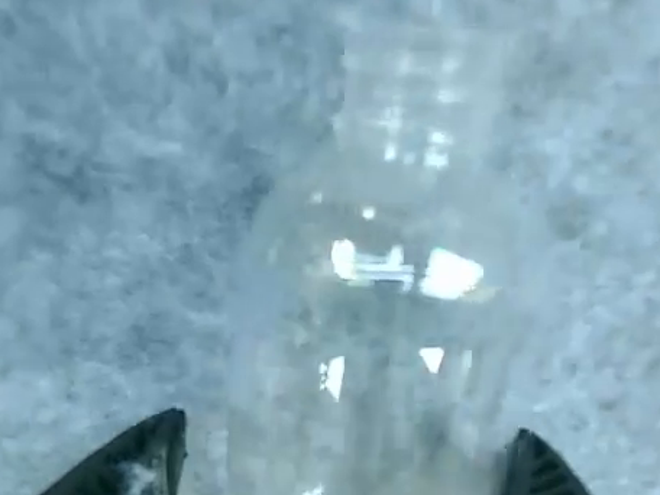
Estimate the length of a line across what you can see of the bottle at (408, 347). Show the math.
Physical size ≈ 4.9 cm
Edges: (238, 334), (510, 356)
Apparent size = √((510 − 238)² + (356 − 334)²) = 273 px
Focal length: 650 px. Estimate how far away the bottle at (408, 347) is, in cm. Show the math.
Depth = focal length × physical size ÷ apparent size = 650 × 4.9 ÷ 273 = 11.7 cm
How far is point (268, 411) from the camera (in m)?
0.124
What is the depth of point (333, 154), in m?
0.103
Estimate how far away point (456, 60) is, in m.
0.097
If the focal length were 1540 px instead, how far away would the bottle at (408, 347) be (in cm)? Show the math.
Depth = focal length × physical size ÷ apparent size = 1540 × 4.9 ÷ 273 = 27.6 cm
